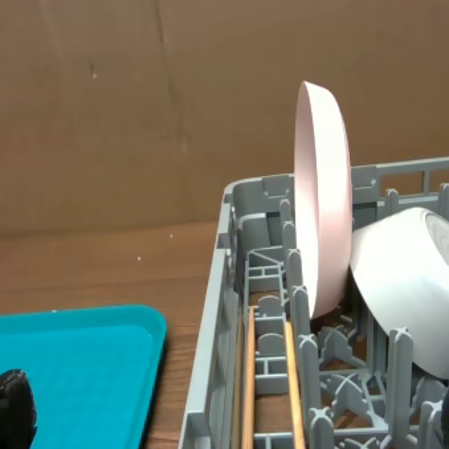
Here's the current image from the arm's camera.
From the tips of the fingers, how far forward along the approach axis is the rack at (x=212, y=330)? Something like 13.3 cm.
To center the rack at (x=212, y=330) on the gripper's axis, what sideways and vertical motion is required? Go 1.4 cm left and 8.2 cm down.
